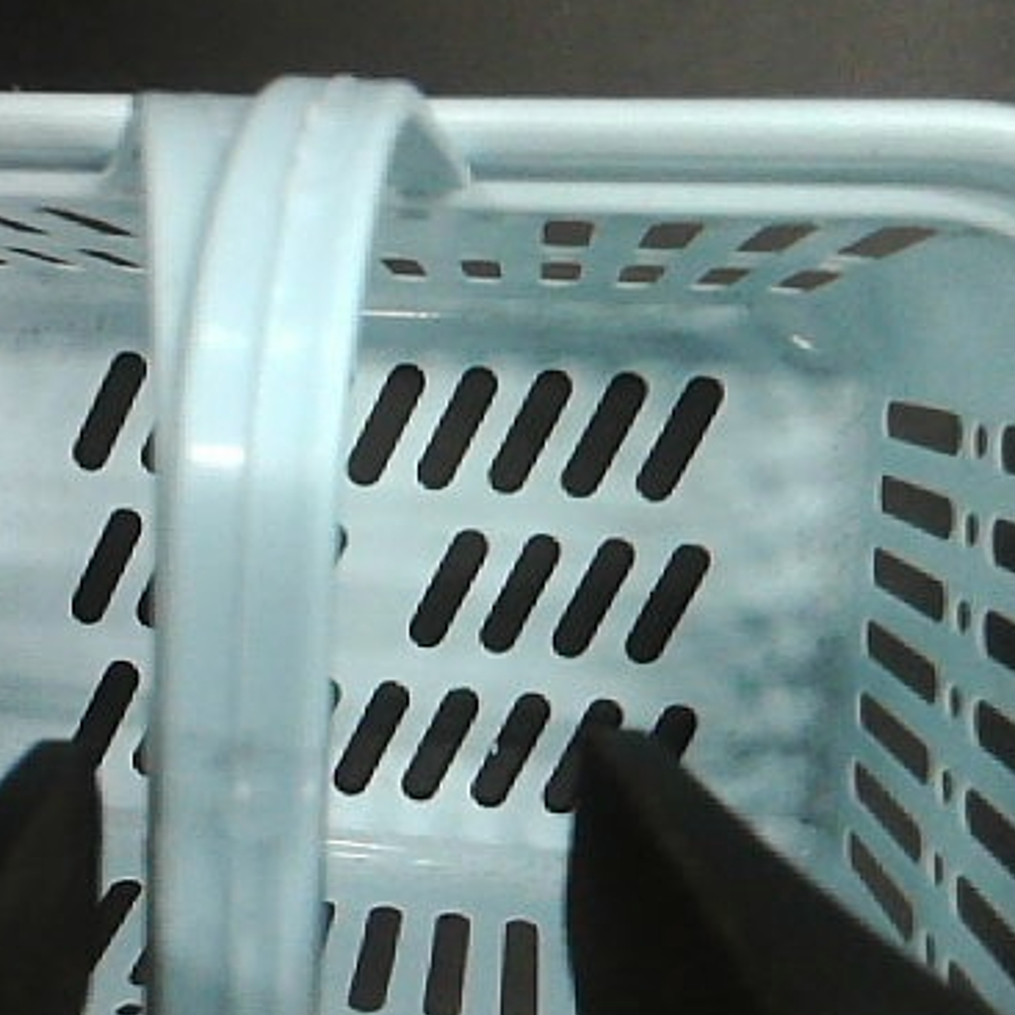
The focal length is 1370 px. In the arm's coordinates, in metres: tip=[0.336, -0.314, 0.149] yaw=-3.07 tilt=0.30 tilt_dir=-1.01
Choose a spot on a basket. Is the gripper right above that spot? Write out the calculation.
Basket: at (800, 438)
Going straight down, the gripper lands at: (336, 820)
Offset right in the picture ≈ 0.084 m
Offset up in the picture ≈ 0.017 m
Picture right, in the arm's axes = (cos(yaw), sin(yaw)) = (cos(-3.07), sin(-3.07)) = (-0.997, -0.072)
Picture up, in the arm's axes = (-sin(yaw), cos(yaw)) = (0.072, -0.997)
Move = offset right × picture right + offset up × picture up = 0.084 × (-0.997, -0.072) + 0.017 × (0.072, -0.997) = (-0.083, -0.023) m
Goal = tip + move = (0.336, -0.314) + (-0.083, -0.023) = (0.253, -0.337) m
Distance to move = √((-0.083)² + (-0.023)²) = 0.086 m
Lined up (within 0.02 m)? 0.086 ≥ 0.02, so no
